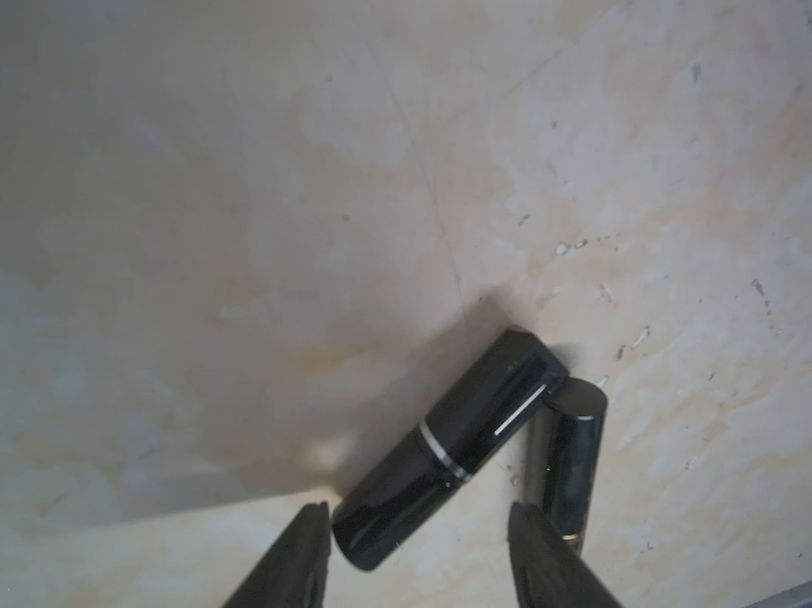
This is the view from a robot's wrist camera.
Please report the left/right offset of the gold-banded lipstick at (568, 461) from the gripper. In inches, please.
1.9 right
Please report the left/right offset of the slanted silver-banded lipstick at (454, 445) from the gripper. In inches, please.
0.5 right
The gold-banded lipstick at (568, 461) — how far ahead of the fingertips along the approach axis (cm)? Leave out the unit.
1.3
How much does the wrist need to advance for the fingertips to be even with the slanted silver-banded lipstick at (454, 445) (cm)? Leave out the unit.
0.6
